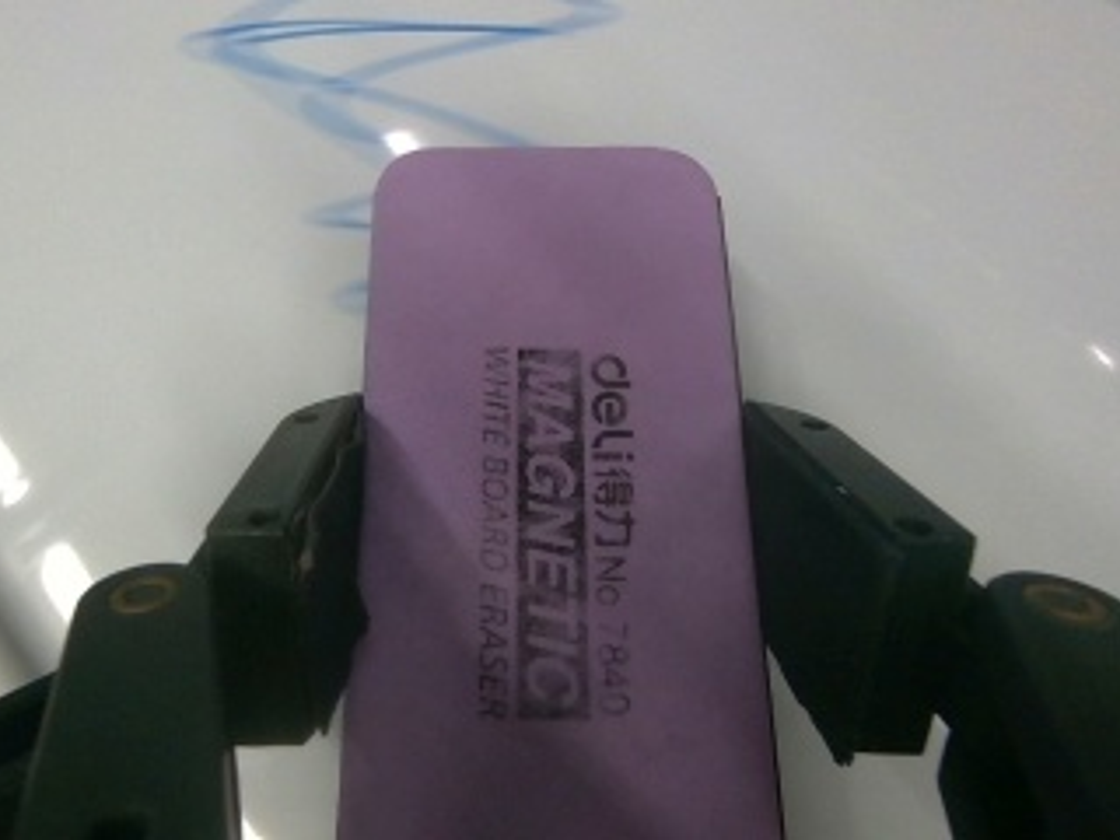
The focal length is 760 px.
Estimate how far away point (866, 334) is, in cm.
13.4
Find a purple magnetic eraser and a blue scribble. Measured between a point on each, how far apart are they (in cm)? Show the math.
Purple magnetic eraser: pixel (561, 694), depth ≈ 8.2 cm
Blue scribble: pixel (330, 99), depth ≈ 15.0 cm
Offset across the image ≈ 10.0 cm
Depth offset = 15.0 − 8.2 = 6.8 cm
Straight-line distance = √(offset across the image² + depth offset²) = √(10.0² + 6.8²) = 12.1 cm
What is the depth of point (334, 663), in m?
0.080
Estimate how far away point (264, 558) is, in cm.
6.9
